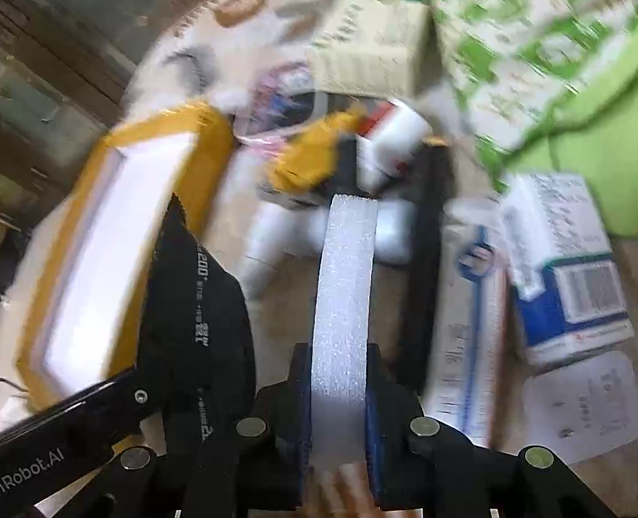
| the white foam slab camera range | 11.1 centimetres |
